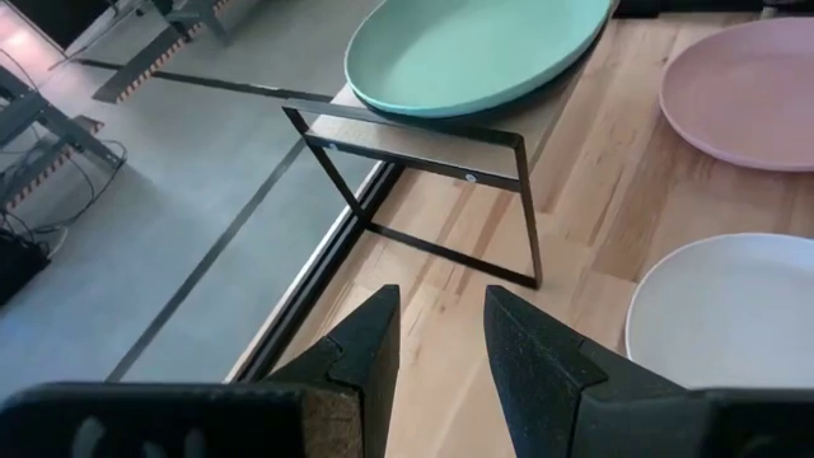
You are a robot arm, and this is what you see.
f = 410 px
Horizontal direction the white plate at x=719, y=332 must be moved in the image to align with the gripper: left.
Increasing the gripper's distance from the mint green plate at x=448, y=56 requires a lateral move to the left.
Looking at the image, the mint green plate at x=448, y=56 is positioned relative to the white plate at x=719, y=332 in this vertical direction: up.
